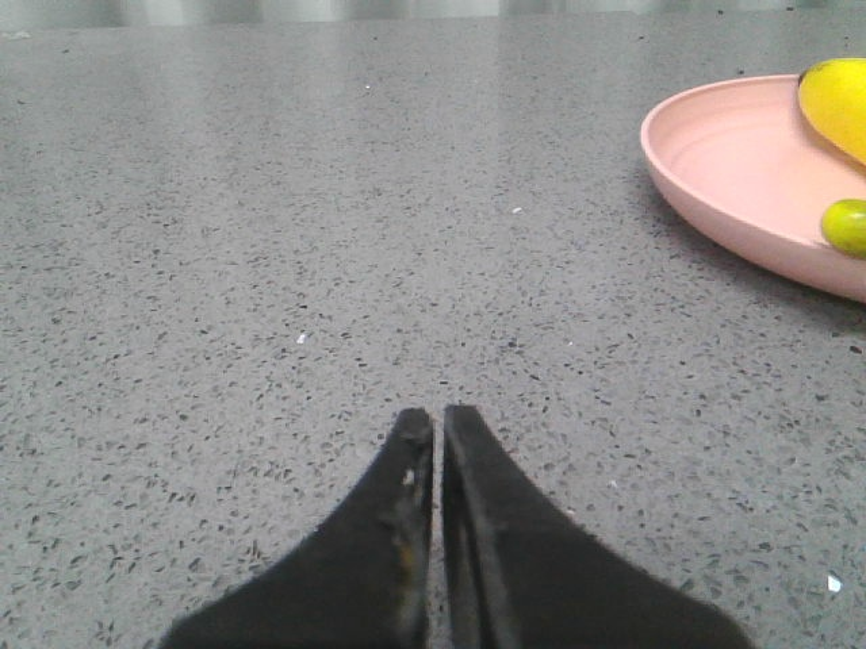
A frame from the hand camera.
the banana near (838, 102) height off gripper centerline, wrist view: Up by 5 cm
gripper-frame offset to the pink plate near (738, 168): Right by 15 cm, then up by 2 cm, then forward by 22 cm
the banana near (838, 102) approach depth from the jaw tips: 21 cm
the banana near (838, 102) horizontal side vs hand: Right
